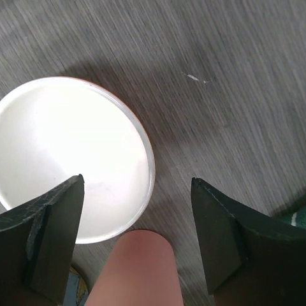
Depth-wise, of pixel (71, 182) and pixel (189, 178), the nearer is pixel (71, 182).
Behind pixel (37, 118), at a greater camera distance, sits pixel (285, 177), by 3.6 cm.
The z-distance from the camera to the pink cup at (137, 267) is 19.1 cm.
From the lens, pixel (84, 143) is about 20.3 cm away.
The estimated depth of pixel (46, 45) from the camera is 19.0 cm.
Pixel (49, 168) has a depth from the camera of 20.0 cm.
